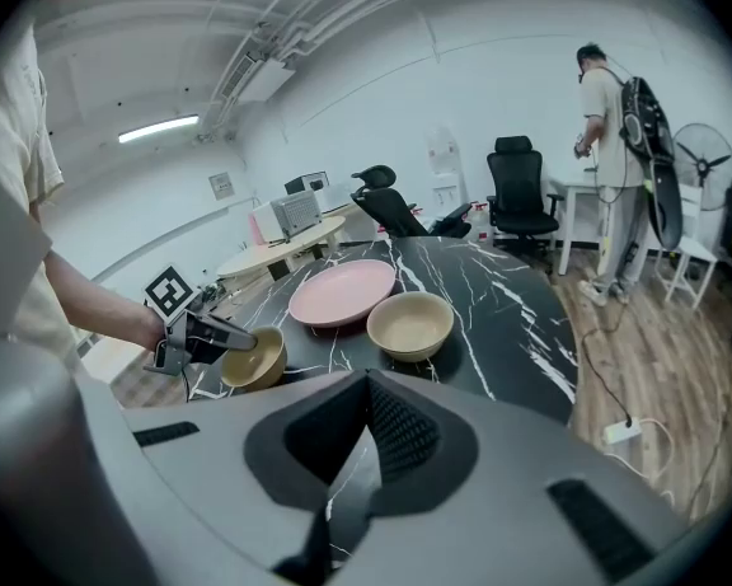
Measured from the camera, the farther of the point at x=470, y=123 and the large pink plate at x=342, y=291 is the point at x=470, y=123.
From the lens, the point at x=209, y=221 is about 3.3 m away.
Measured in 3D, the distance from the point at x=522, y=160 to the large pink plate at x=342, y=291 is 2.0 m.
